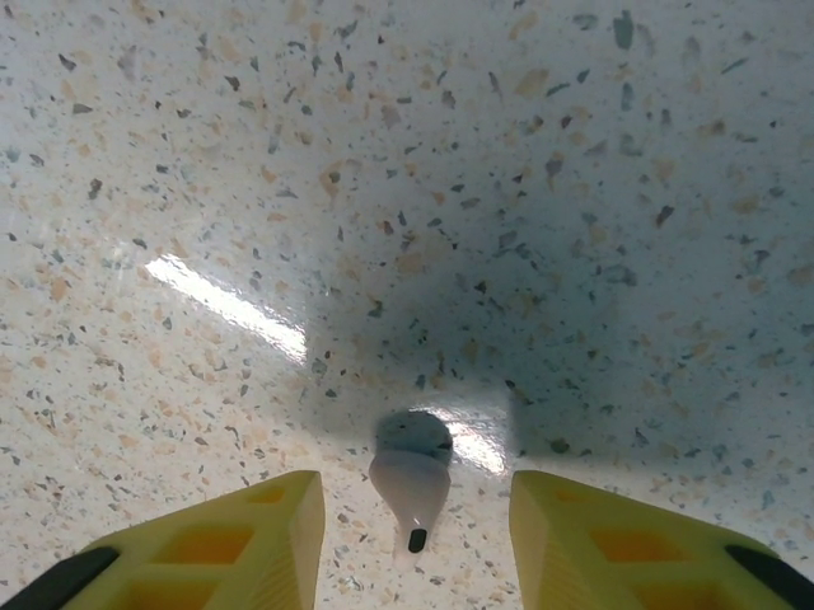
Let me know the depth of the pale earbud seen at 411,482. Give it in centimetres. 9.8
How far to the side of the end effector does the pale earbud seen at 411,482 lie? Give it in centimetres. left: 0.1
